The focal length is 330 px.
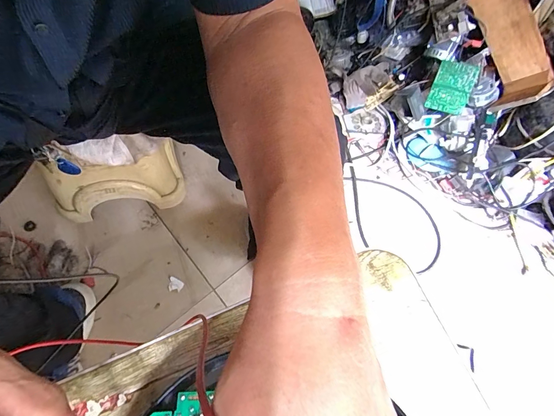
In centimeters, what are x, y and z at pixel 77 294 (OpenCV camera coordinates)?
(-41.2, 17.7, 67.9)

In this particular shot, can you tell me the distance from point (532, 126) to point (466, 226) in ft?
0.963

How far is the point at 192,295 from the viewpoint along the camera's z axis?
29.44 inches

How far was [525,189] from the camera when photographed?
85.5cm

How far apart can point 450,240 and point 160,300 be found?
0.790 meters

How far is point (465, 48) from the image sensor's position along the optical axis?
0.843 metres

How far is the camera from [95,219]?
79.8 cm

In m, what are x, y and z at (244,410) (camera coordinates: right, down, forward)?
(-0.011, 0.069, 0.113)

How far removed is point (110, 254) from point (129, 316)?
15.7 cm

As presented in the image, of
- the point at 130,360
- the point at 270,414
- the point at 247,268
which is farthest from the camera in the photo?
the point at 247,268

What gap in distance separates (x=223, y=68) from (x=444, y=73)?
81.1 cm

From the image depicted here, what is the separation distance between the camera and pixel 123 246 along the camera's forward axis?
0.782 m

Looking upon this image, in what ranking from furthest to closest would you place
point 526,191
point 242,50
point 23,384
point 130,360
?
point 526,191
point 130,360
point 242,50
point 23,384

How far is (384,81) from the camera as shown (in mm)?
942

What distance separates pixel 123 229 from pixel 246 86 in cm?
69.7

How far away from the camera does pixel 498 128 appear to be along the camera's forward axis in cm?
90.7

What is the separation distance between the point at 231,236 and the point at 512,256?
0.732m

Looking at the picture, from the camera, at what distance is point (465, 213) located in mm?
886

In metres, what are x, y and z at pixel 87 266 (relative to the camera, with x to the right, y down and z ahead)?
(-0.435, 0.133, 0.752)

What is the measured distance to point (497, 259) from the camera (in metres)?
0.873

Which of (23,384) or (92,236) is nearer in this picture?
(23,384)

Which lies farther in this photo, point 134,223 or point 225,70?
point 134,223
